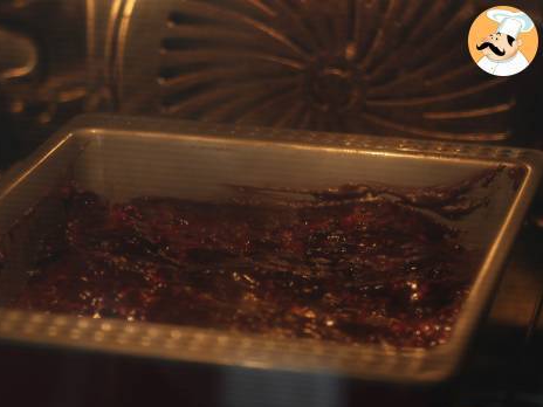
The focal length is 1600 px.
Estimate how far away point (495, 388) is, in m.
0.673
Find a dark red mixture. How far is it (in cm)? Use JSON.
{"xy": [258, 267], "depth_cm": 71.7}
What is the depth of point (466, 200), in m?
0.756
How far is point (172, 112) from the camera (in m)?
0.817
